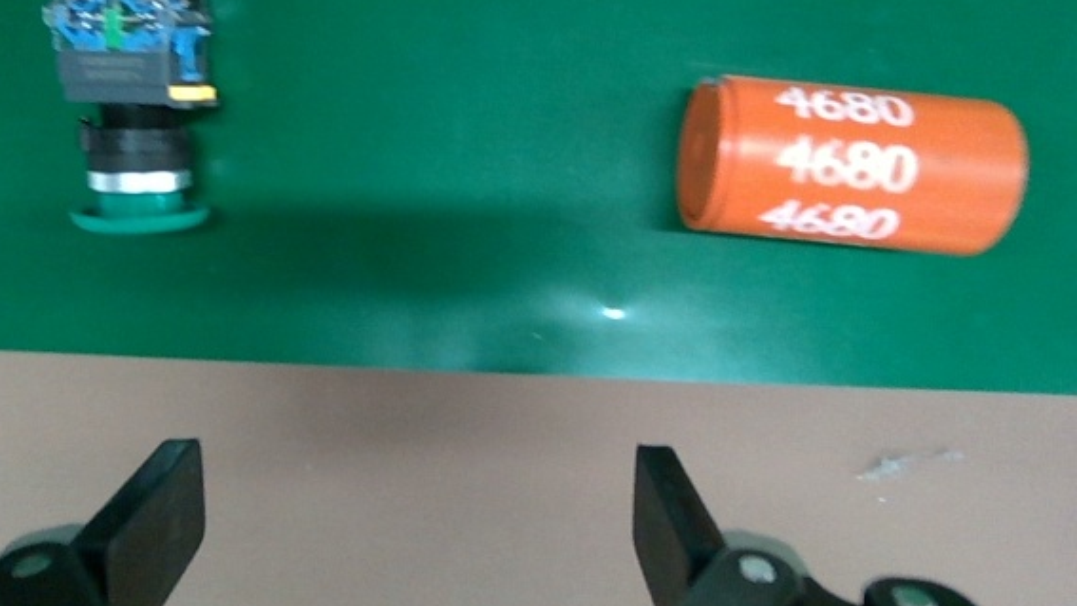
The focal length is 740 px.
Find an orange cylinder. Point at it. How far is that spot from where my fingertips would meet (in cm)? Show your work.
Where the fingertips would meet: pixel (425, 464), depth: about 16.4 cm
Orange cylinder: pixel (783, 160), depth: about 19.5 cm
Ahead = object depth - fingertip depth = 19.5 - 16.4 = 3.1 cm
Right of the fingertips: about 9.3 cm
Down from the fingertips: about -6.9 cm
Distance = sqrt(ahead^2 + right^2 + down^2) = sqrt(3.1^2 + 9.3^2 + (-6.9)^2) = 12.0 cm
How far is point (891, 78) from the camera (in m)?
0.22
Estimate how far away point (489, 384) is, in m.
0.32
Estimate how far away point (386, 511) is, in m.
0.33
